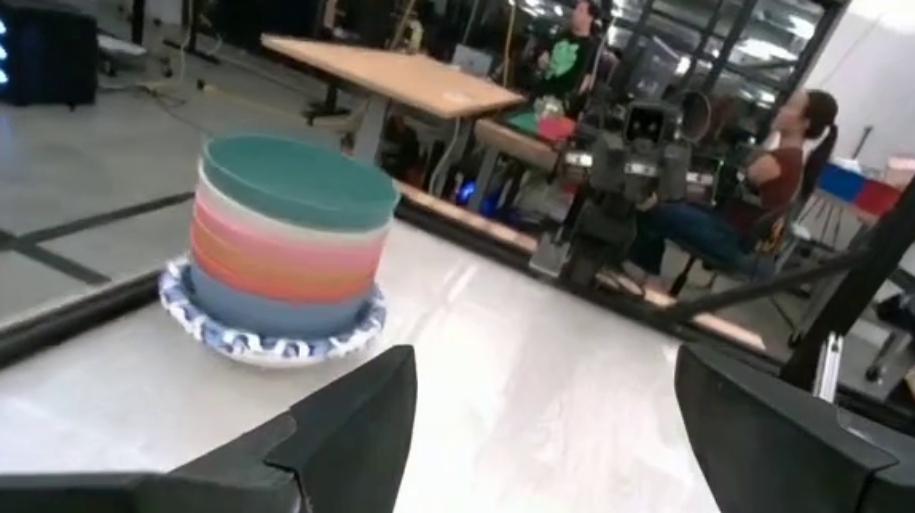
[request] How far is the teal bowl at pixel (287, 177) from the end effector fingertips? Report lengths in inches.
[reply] Close to 16.6 in.
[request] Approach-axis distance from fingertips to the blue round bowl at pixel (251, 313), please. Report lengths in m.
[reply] Something like 0.272 m.
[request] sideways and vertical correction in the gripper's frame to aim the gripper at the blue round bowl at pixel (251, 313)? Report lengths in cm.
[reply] Shift 20.5 cm left and 10.6 cm down.
